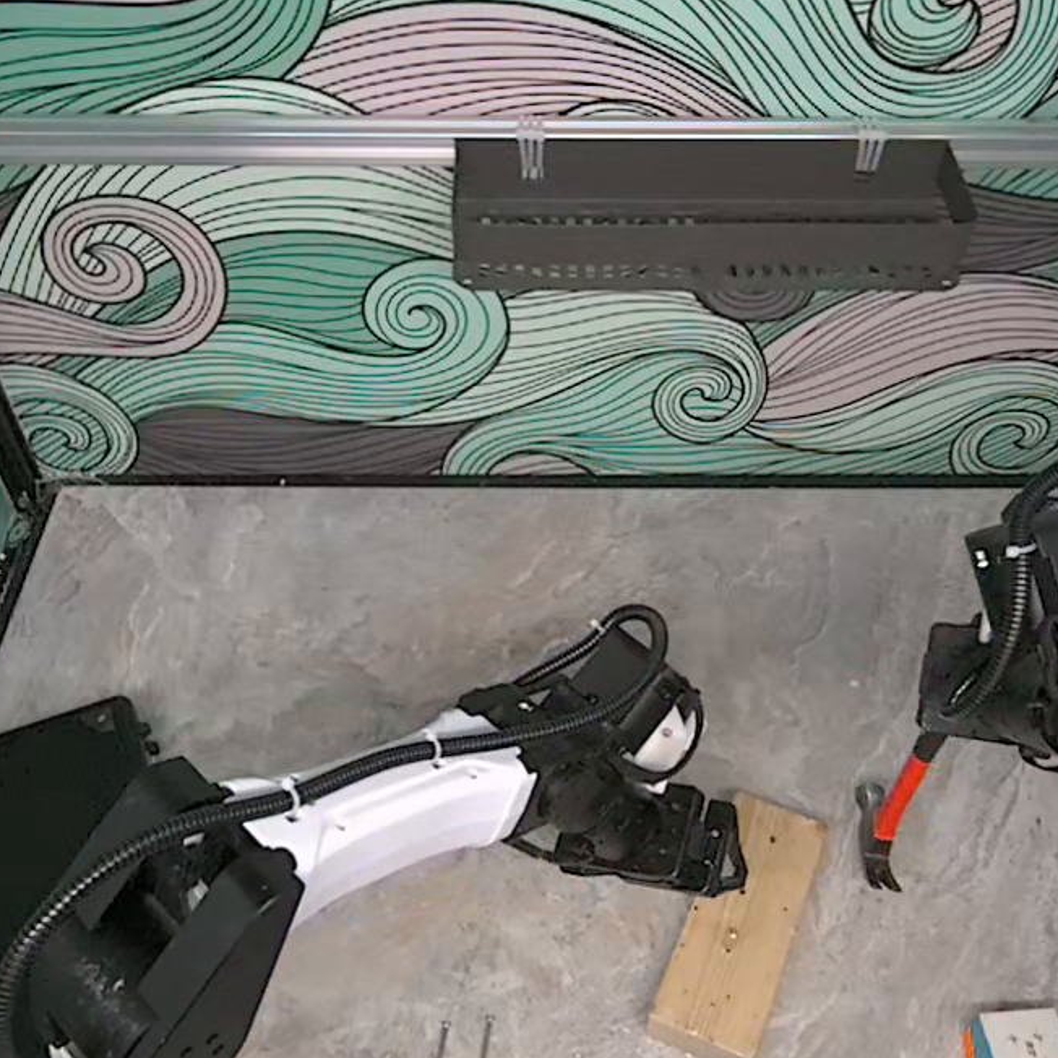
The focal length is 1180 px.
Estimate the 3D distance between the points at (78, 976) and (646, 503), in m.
0.828
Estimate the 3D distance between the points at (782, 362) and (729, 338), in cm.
6.4
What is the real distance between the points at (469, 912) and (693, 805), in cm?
24.7
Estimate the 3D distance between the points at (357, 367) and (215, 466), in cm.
20.8
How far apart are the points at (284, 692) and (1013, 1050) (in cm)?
65.2
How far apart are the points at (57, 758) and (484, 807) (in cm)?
52.6
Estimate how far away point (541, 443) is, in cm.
125.0
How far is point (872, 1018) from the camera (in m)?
0.878
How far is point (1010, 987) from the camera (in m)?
0.890
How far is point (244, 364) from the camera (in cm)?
117.7
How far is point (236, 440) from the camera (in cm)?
124.4
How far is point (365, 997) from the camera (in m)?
0.890
